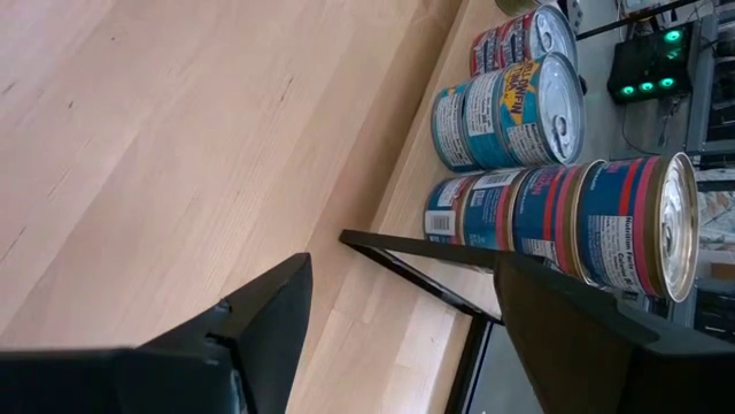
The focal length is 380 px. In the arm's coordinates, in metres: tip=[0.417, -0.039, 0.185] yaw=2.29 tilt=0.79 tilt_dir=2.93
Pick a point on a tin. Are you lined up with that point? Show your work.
Tin: pixel (639, 224)
Going straight down, the gripper lands at: (210, 250)
Error right in the picture ≈ 0.158 m
Error up in the picture ≈ 0.016 m
Picture right, in the arm's axes = (cos(yaw), sin(yaw)) = (cos(2.29), sin(2.29)) = (-0.659, 0.752)
Picture up, in the arm's axes = (-sin(yaw), cos(yaw)) = (-0.752, -0.659)
Move = error right × picture right + error up × picture up = 0.158 × (-0.659, 0.752) + 0.016 × (-0.752, -0.659) = (-0.116, 0.108) m
New position = tip + move = (0.417, -0.039) + (-0.116, 0.108) = (0.301, 0.069) m
Length of the move = √((-0.116)² + 0.108²) = 0.158 m
Lined up (within 0.02 m)? 0.158 ≥ 0.02, so no
